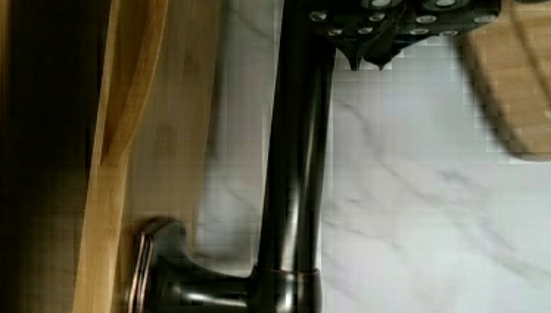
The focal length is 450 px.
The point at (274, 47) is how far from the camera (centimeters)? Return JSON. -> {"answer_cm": 23.2}
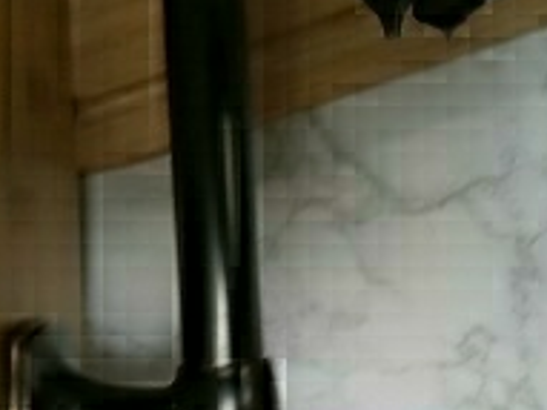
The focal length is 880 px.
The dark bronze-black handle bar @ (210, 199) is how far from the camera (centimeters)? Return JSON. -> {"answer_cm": 22.6}
